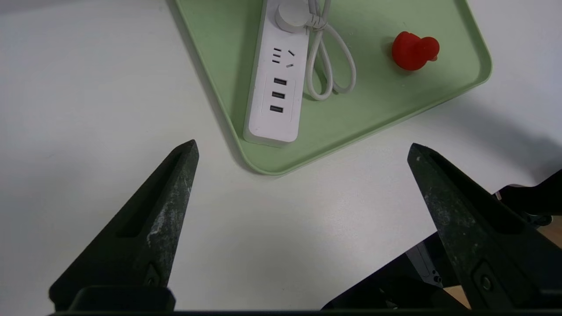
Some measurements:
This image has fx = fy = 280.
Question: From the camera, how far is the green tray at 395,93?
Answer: 0.347 m

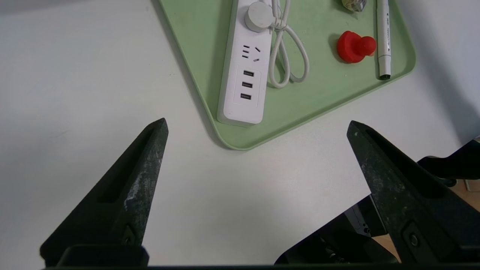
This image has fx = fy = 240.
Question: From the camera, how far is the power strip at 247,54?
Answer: 0.282 m

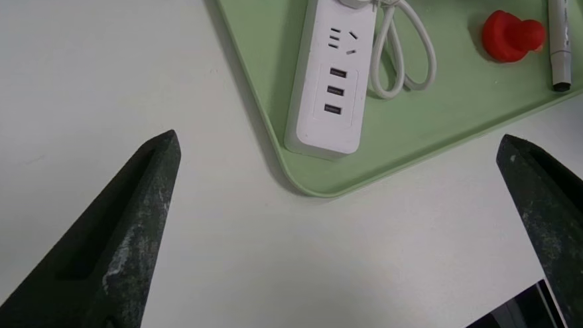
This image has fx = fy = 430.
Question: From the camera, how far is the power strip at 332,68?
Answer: 0.307 m

